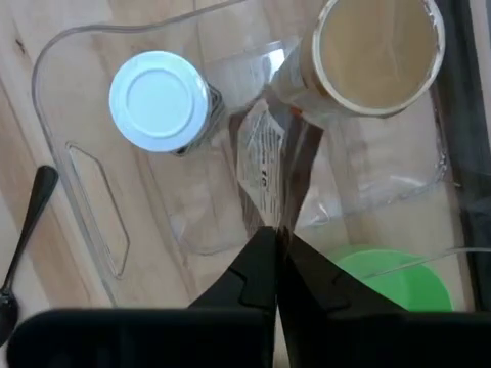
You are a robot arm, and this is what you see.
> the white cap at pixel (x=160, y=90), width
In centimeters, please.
approx. 4.5 cm
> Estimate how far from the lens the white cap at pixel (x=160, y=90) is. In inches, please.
approx. 5.9 in
